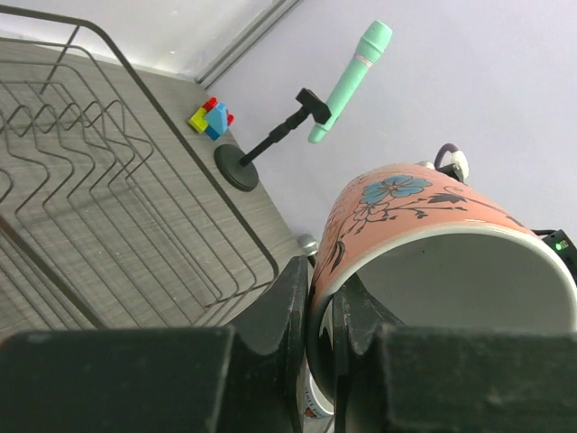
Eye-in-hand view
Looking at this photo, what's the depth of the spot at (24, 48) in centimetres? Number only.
56.3
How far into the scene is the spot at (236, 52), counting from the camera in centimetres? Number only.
88.2
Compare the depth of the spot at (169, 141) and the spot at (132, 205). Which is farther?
spot at (169, 141)
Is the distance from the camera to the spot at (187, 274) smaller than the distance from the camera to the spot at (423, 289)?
no
